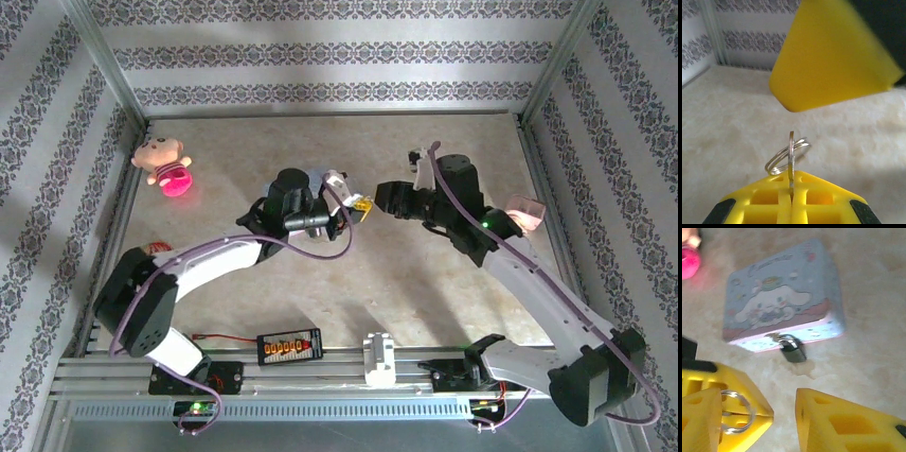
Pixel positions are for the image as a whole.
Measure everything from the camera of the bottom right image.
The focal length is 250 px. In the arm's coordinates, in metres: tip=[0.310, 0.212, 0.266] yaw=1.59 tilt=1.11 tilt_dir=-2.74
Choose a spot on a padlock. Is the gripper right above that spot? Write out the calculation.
Padlock: pixel (791, 349)
Where the gripper would land: (900, 427)
Gap right in the image ≈ -0.109 m
Gap up in the image ≈ 0.106 m
Image right, in the arm's axes = (cos(yaw), sin(yaw)) = (cos(1.59), sin(1.59)) = (-0.019, 1.000)
Image up, in the arm's axes = (-sin(yaw), cos(yaw)) = (-1.000, -0.019)
Move = gap right × image right + gap up × image up = -0.109 × (-0.019, 1.000) + 0.106 × (-1.000, -0.019) = (-0.104, -0.111) m
Goal = tip + move = (0.310, 0.212) + (-0.104, -0.111) = (0.206, 0.101) m
Length of the move = √((-0.104)² + (-0.111)²) = 0.152 m
Lined up (within 0.02 m)? 0.152 ≥ 0.02, so no
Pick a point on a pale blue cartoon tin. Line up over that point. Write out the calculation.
Pale blue cartoon tin: pixel (782, 293)
Where the gripper would land: (900, 427)
Gap right in the image ≈ -0.090 m
Gap up in the image ≈ 0.172 m
Image right, in the arm's axes = (cos(yaw), sin(yaw)) = (cos(1.59), sin(1.59)) = (-0.019, 1.000)
Image up, in the arm's axes = (-sin(yaw), cos(yaw)) = (-1.000, -0.019)
Move = gap right × image right + gap up × image up = -0.090 × (-0.019, 1.000) + 0.172 × (-1.000, -0.019) = (-0.170, -0.093) m
Goal = tip + move = (0.310, 0.212) + (-0.170, -0.093) = (0.140, 0.119) m
Length of the move = √((-0.170)² + (-0.093)²) = 0.194 m
Already lined up (within 0.02 m)? 0.194 ≥ 0.02, so no
